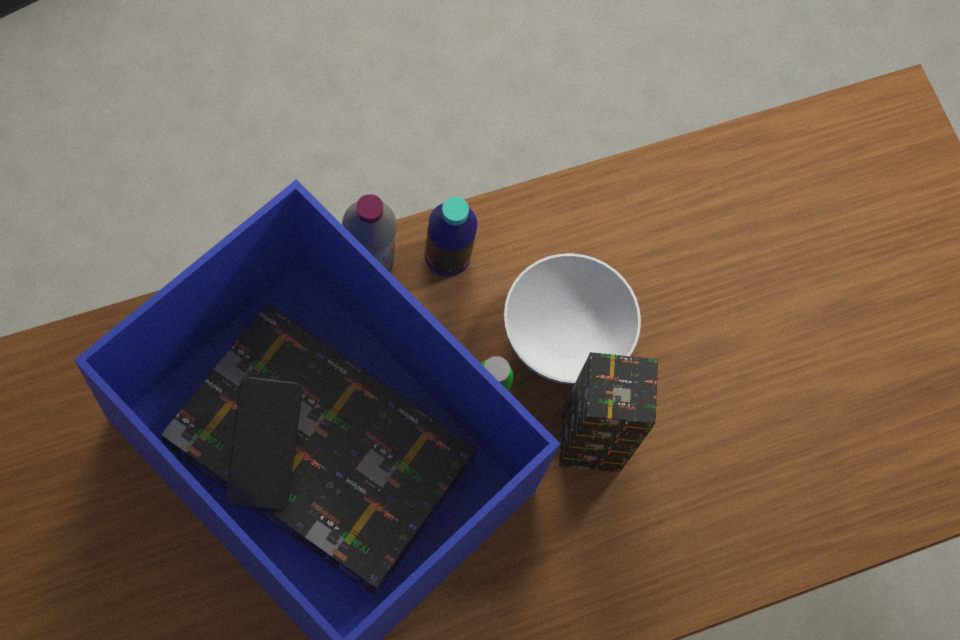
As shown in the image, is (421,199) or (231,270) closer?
(231,270)

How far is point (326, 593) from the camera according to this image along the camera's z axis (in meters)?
1.642

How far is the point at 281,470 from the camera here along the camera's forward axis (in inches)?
63.19

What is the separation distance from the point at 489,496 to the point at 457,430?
0.284 feet

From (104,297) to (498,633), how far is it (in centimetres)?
128.5

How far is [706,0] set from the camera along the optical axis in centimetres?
297.2

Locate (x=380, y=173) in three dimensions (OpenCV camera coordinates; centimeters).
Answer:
(-18.8, -27.7, 278.0)

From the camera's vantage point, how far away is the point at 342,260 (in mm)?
1622

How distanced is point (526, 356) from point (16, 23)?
1.566 meters

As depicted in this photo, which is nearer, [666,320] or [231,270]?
[231,270]

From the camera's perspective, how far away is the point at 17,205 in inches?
106.15

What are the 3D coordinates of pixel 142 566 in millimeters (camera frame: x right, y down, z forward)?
(-376, 275, 1637)

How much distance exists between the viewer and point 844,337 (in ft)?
5.917

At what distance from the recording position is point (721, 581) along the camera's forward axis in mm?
1688

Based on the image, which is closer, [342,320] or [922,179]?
[342,320]

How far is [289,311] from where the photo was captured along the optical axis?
68.91 inches

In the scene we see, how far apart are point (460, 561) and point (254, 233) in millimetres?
430
